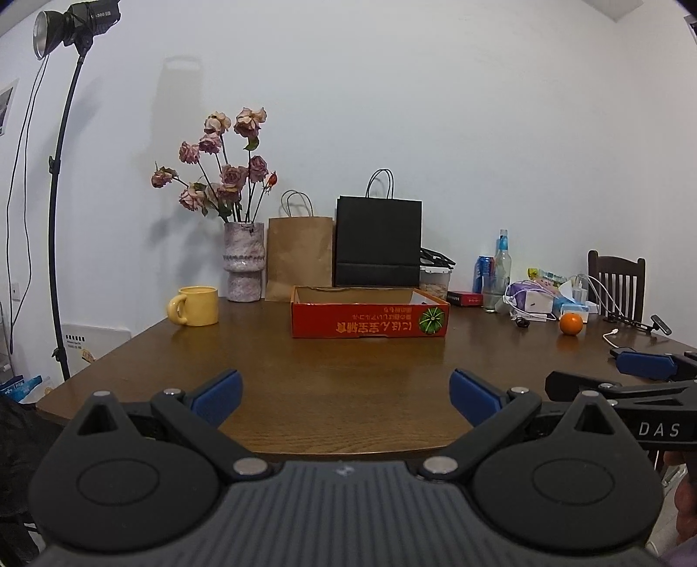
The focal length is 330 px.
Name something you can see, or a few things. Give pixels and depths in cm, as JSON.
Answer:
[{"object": "box", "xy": [370, 318], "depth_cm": 64.2}, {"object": "mug", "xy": [193, 307], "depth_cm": 65.5}, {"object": "tabletop", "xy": [348, 374], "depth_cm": 47.2}]

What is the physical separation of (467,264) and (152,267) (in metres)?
1.126

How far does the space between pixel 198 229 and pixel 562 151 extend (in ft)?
4.768

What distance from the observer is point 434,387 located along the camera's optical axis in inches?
17.00

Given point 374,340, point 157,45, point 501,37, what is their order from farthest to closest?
point 501,37 → point 157,45 → point 374,340

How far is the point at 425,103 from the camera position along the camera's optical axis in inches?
39.04

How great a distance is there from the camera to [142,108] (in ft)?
2.995

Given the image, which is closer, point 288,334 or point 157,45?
point 288,334

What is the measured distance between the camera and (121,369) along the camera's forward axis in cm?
40.8

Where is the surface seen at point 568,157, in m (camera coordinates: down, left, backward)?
(-0.563, -0.932, -1.051)

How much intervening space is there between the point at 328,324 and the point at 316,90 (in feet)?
2.713

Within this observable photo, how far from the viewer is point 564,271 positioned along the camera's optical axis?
1126mm

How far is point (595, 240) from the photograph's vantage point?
3.654ft

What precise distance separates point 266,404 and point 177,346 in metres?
0.274

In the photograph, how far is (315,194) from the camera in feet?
3.346

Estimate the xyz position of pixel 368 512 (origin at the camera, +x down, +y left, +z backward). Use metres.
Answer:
(0.038, -0.004, -0.047)

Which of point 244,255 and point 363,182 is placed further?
point 363,182

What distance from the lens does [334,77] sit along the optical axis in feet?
3.141
